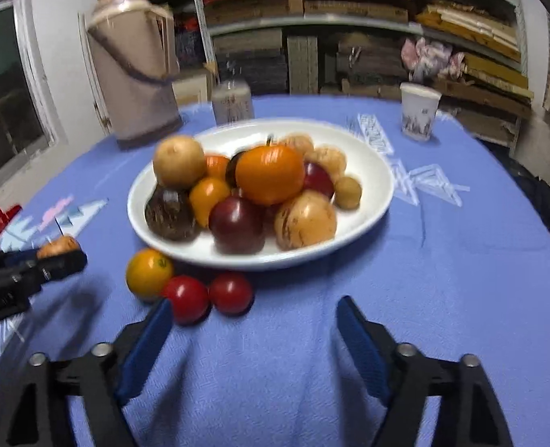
Input: How far away does pixel column 349, row 321 sit from the point where this was shot? Round it.
Output: around 4 inches
Input: is pixel column 62, row 293 nearer to camera compared to pixel column 391, row 310
(yes/no)
Output: no
Input: What is the depth value of pixel column 376, row 215? Round it.
Output: around 6 inches
Input: Give me the difference in range between pixel column 409, row 106 and pixel column 213, row 212, the first being farther. Round it.
Output: around 6 inches
